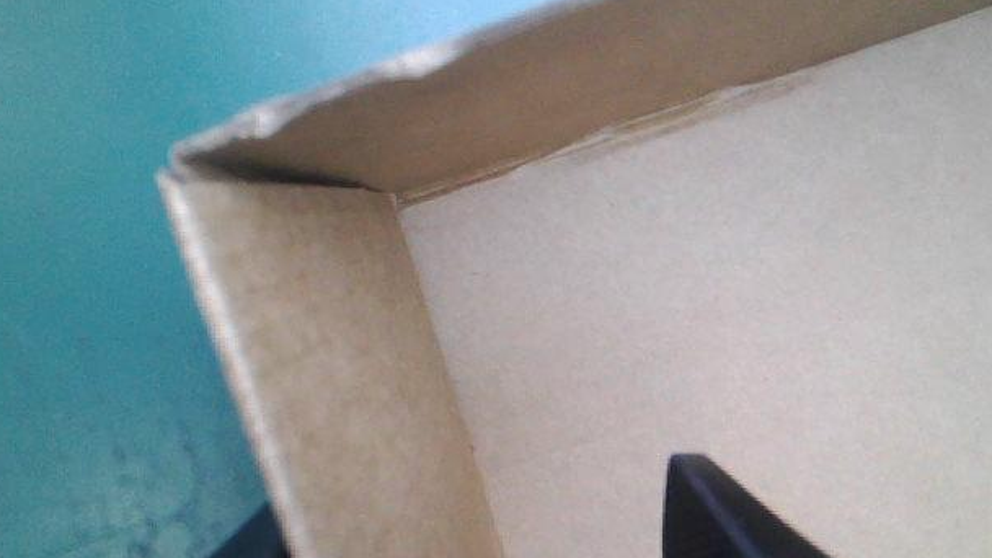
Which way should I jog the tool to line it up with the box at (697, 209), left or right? Right
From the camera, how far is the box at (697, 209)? 193 mm
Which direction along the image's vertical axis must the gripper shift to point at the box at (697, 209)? Up
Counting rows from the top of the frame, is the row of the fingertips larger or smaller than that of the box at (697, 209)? Larger
